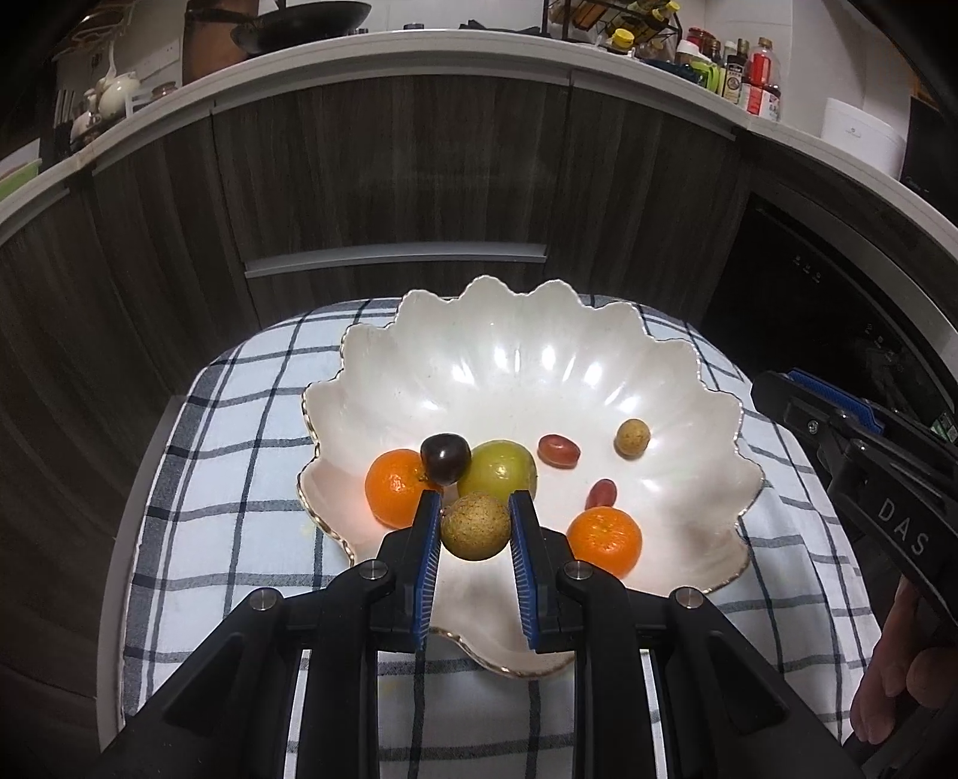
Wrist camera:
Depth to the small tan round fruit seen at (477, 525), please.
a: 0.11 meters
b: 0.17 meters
a
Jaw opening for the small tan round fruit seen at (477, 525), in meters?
0.02 meters
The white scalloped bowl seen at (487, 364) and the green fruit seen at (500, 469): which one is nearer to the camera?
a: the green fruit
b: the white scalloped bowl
a
